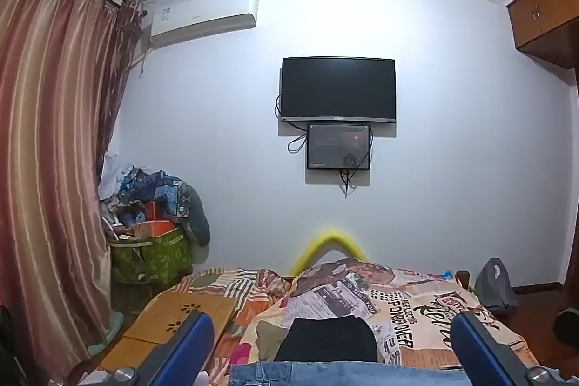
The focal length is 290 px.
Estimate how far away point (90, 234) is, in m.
1.290
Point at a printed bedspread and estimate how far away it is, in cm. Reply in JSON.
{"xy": [409, 309], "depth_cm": 90.3}
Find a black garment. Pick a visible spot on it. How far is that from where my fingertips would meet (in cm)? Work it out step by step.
Where the fingertips would meet: pixel (331, 309), depth ≈ 13.1 cm
Black garment: pixel (342, 339), depth ≈ 69.0 cm
Ahead = object depth - fingertip depth = 69.0 - 13.1 = 55.9 cm
Right of the fingertips ≈ 2.7 cm
Down from the fingertips ≈ 22.9 cm
Total distance = √(ahead² + right² + down²) = √(55.9² + 2.7² + 22.9²) = 60.5 cm
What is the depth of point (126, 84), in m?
1.624
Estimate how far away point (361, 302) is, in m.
0.957
